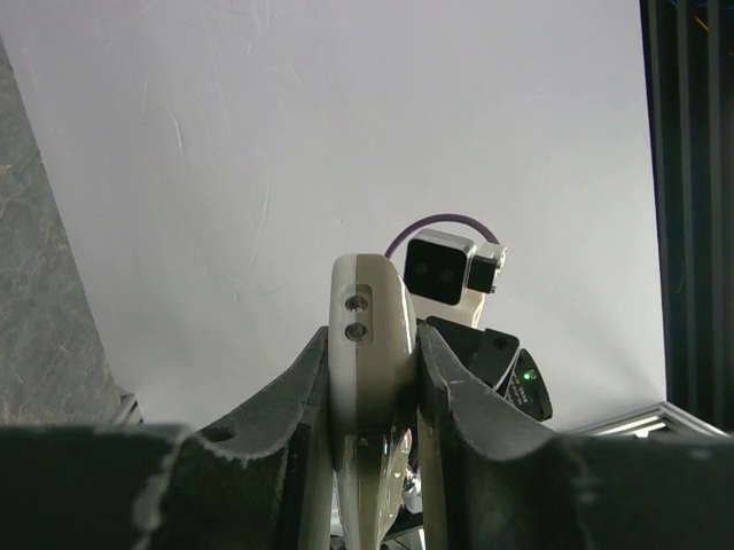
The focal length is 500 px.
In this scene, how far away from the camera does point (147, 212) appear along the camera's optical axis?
71.3 cm

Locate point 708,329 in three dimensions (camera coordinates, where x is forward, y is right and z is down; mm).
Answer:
(2494, 1783, 285)

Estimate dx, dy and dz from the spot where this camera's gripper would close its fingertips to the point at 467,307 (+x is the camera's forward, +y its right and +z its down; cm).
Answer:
(18.0, 6.4, 0.2)

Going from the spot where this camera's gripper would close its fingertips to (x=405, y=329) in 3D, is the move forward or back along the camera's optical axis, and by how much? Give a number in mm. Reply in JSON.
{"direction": "back", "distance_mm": 32}

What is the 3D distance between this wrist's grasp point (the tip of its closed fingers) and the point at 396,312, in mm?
33

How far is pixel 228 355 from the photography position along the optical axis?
781 mm

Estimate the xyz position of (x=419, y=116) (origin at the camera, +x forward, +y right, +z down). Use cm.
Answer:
(75.5, 8.1, -24.4)

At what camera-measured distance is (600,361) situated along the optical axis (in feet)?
2.94

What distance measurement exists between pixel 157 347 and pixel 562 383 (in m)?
0.69

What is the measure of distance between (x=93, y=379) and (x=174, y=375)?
0.460 feet

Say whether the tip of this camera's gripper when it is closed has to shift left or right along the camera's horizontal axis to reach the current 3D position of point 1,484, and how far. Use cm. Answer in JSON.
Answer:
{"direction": "left", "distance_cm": 2.7}

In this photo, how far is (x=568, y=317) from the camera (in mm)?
867

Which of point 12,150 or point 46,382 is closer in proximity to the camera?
point 46,382

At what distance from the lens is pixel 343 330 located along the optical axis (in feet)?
0.37

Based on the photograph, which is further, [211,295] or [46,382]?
[211,295]

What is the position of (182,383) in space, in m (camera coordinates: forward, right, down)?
(0.777, -0.286, 0.169)

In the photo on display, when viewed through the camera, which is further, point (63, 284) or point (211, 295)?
point (211, 295)

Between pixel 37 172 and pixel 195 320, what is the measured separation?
0.923ft

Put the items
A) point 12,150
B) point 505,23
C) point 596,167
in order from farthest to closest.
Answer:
point 596,167 > point 505,23 > point 12,150

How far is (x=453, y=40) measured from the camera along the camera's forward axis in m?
0.74

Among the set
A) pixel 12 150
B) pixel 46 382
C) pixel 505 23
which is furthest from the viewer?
pixel 505 23

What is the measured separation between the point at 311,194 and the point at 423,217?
0.594 ft

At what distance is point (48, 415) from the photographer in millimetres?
522

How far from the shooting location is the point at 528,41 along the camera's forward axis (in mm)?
750

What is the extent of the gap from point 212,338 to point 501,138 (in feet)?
1.81

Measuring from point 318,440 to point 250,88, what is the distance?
708 millimetres

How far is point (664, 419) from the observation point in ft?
3.00
